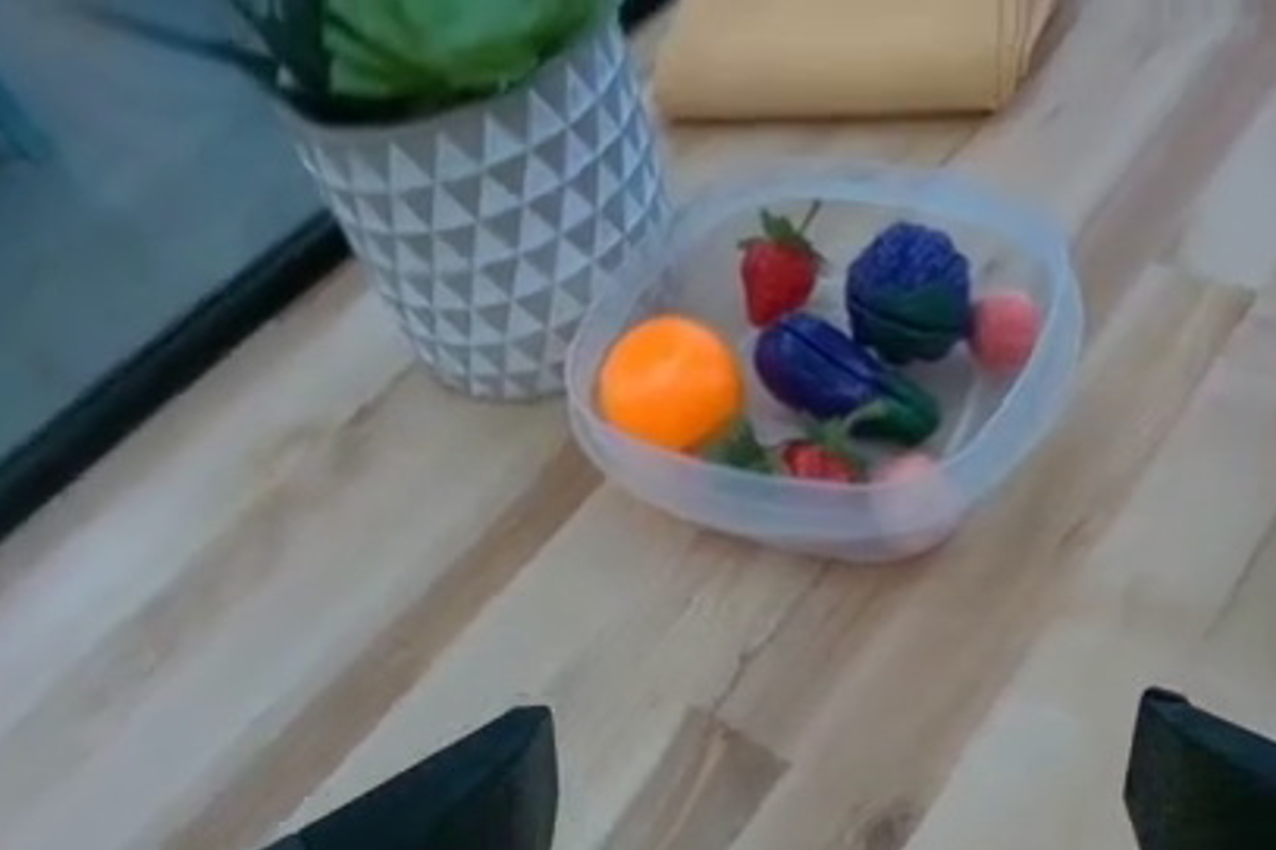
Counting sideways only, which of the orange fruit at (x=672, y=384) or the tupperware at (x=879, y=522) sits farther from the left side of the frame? The tupperware.
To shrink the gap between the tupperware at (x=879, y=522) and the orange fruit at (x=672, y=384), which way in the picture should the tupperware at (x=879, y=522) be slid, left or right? Left.
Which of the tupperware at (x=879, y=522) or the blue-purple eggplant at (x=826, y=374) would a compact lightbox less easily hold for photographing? The tupperware.
